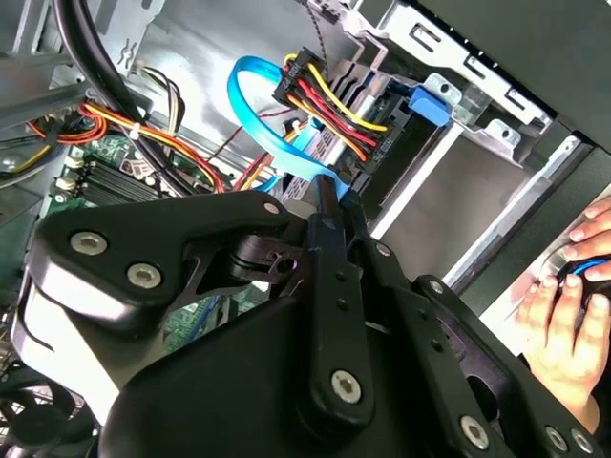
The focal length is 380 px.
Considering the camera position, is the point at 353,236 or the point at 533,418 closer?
the point at 533,418

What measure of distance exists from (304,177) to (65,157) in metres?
0.241

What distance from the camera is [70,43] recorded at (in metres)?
0.169

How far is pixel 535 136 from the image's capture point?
0.157 m

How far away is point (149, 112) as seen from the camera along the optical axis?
0.300 meters

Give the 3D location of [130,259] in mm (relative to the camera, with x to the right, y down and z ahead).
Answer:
(-33, 6, 71)

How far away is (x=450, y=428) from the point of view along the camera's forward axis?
63 mm

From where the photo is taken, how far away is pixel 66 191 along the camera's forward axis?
11.56 inches

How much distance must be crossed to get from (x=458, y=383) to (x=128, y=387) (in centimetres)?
6.1

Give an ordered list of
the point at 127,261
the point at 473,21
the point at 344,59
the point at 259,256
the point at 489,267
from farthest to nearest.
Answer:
the point at 344,59 → the point at 489,267 → the point at 473,21 → the point at 259,256 → the point at 127,261

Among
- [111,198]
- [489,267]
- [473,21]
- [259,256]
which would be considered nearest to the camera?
[259,256]

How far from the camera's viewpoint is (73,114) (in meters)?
0.272

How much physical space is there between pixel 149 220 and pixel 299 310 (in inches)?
1.54

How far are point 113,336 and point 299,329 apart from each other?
0.118ft

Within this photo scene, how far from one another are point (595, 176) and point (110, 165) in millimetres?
316

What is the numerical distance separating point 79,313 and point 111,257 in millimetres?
11

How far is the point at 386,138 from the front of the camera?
0.517 ft

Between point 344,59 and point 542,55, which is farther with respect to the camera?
point 344,59

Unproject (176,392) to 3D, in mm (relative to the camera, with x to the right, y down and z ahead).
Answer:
(-20, 26, 58)

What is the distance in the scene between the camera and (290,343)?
0.078m

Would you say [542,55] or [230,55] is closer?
[542,55]

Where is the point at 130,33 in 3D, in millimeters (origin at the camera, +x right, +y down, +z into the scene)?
(-105, -116, 224)

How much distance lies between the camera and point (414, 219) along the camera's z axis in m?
0.284
